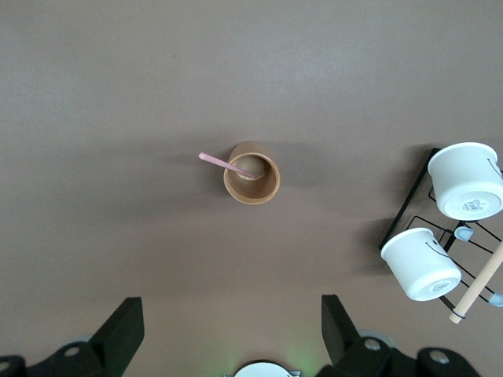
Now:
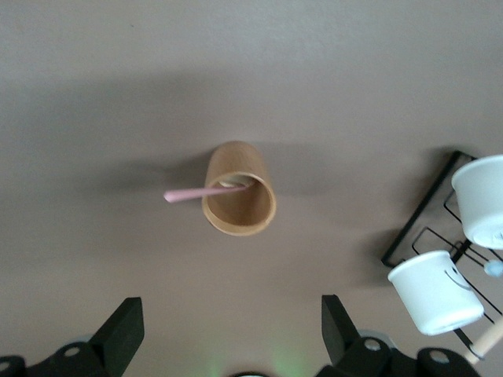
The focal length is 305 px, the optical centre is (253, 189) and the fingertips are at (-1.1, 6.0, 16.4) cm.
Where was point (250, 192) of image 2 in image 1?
[262, 180]
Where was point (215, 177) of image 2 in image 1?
[234, 157]
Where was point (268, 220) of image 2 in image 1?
[274, 191]
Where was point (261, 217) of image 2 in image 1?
[269, 192]
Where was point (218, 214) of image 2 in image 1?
[236, 189]
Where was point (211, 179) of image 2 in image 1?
[231, 159]
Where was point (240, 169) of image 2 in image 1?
[253, 151]
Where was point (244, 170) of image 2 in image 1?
[256, 152]
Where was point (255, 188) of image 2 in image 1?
[266, 176]
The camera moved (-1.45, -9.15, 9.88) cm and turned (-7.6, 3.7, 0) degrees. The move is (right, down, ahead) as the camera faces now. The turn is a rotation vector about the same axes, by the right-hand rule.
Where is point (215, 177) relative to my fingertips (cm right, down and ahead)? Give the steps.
Same point in image 1: (234, 157)
Lens distortion: small
Without the rotation = (234, 157) rotated by (7.6, -3.7, 0) degrees = (213, 115)
Disparity in y = 115 - 177 = -62 px
Pixels from centre = 115 - 189 = -74 px
Depth = (focal length * move down - pixels from centre * move ahead) / disparity = (305 * (-9.15) - (-74) * 9.88) / (-62) = (-2790.75 - (-731.12)) / (-62) = -2059.63 / (-62) = 33.2 cm
Right of the camera = (x - centre x) * depth / focal length = (215 - 253) * 33.2 / 305 = -4.1 cm
Down from the camera = (y - centre y) * depth / focal length = (177 - 189) * 33.2 / 305 = -1.3 cm
From the fingertips = (right, down, depth) - fingertips = (-4.1, -1.3, 33.2) - (-1.1, 6.0, 16.4) = (-3.0, -7.3, 16.8) cm
Between the fingers? no
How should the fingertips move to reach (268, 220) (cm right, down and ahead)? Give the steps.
Same point in image 1: (274, 191)
Lens distortion: small
Without the rotation = (274, 191) rotated by (7.6, -3.7, 0) degrees = (254, 150)
Disparity in y = 150 - 220 = -70 px
Pixels from centre = 150 - 189 = -39 px
Depth = (focal length * move down - pixels from centre * move ahead) / disparity = (305 * (-9.15) - (-39) * 9.88) / (-70) = (-2790.75 - (-385.32)) / (-70) = -2405.43 / (-70) = 34.4 cm
Right of the camera = (x - centre x) * depth / focal length = (268 - 253) * 34.4 / 305 = 1.7 cm
Down from the camera = (y - centre y) * depth / focal length = (220 - 189) * 34.4 / 305 = 3.5 cm
From the fingertips = (right, down, depth) - fingertips = (1.7, 3.5, 34.4) - (-1.1, 6.0, 16.4) = (2.8, -2.5, 18.0) cm
Between the fingers? no
